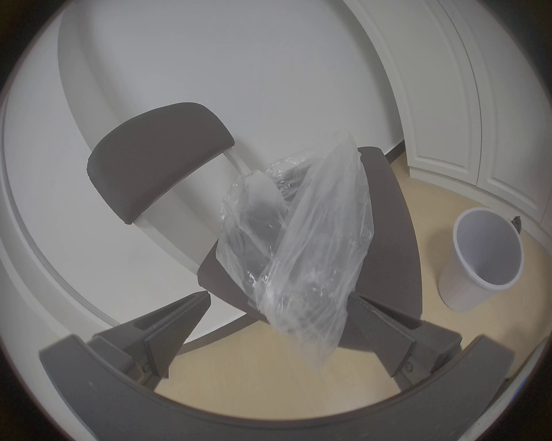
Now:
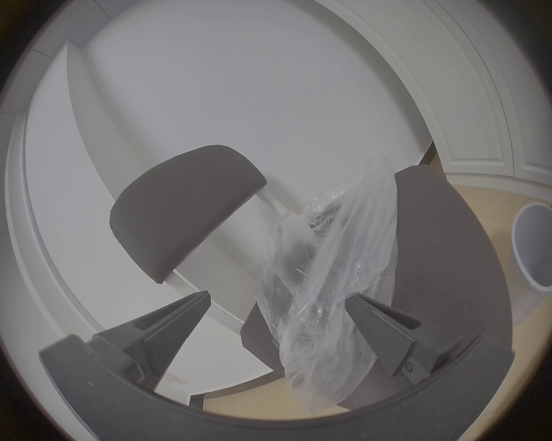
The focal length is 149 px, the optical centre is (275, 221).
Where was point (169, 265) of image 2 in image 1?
[138, 208]
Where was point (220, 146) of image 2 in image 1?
[194, 104]
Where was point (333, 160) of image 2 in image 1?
[304, 133]
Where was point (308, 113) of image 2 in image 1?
[287, 84]
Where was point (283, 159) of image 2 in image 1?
[254, 124]
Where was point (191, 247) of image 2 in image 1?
[159, 192]
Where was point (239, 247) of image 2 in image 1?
[203, 203]
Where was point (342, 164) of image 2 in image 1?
[311, 138]
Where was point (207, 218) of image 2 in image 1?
[175, 168]
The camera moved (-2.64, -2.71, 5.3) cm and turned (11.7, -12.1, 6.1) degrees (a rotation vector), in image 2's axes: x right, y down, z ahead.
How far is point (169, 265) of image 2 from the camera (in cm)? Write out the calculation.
Match in image 1: (138, 208)
Lens distortion: too large to triangulate
Depth by eye ≈ 21.8 cm
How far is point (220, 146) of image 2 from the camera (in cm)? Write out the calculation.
Match in image 1: (194, 104)
Lens distortion: too large to triangulate
Depth by eye ≈ 39.3 cm
